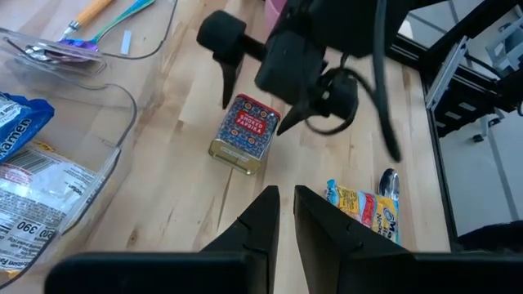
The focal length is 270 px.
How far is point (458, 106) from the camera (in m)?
0.66
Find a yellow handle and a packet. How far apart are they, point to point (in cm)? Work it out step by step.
Yellow handle: at (87, 15), depth: about 36.8 cm
Packet: at (369, 207), depth: about 34.4 cm
Difference across the image: about 46.7 cm
Depth difference = 36.8 - 34.4 = 2.4 cm
Total distance = sqrt(difference across the image^2 + depth difference^2) = sqrt(46.7^2 + 2.4^2) = 46.8 cm
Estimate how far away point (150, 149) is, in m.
0.32
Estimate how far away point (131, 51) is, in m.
0.37
